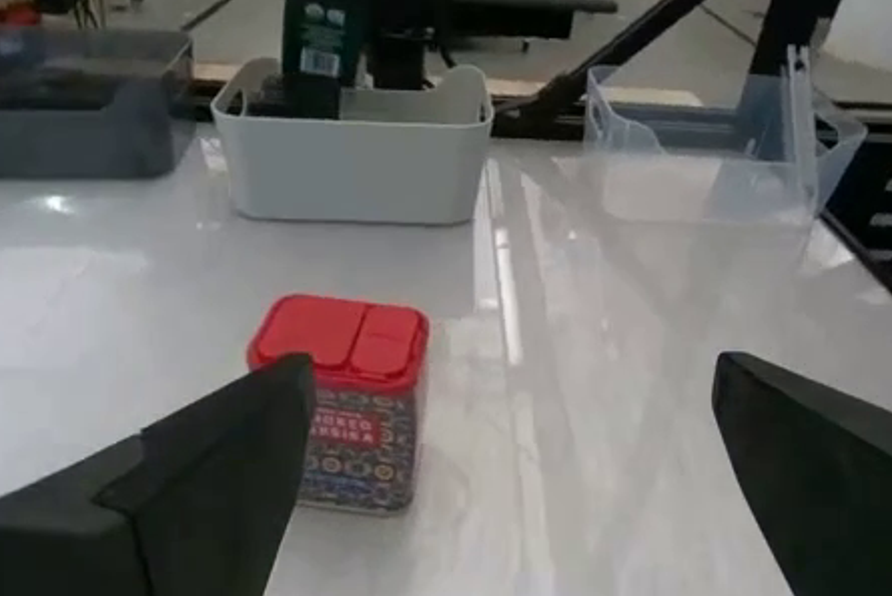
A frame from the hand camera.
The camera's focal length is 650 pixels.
Q: Ignoring left-right and up-down, how far ahead of the fingers along the approach axis is the tin @ <337, 398>?
A: About 11.1 cm along the axis.
Q: alignment move for the held block @ <321, 21>?
A: Adjust 11.1 cm to the left and 6.1 cm up.
Q: Is the tin @ <337, 398> left or right of the gripper, and by how much?
A: About 5.5 cm to the left.
Q: Measured only along the gripper's pointing direction, how far away from the fingertips is the held block @ <321, 21>?
A: 40.2 cm along the approach axis.
Q: For the tin @ <337, 398>, give the up-or-down offset from the gripper's boresight in the wrist image.
A: Approximately 7.2 cm down.
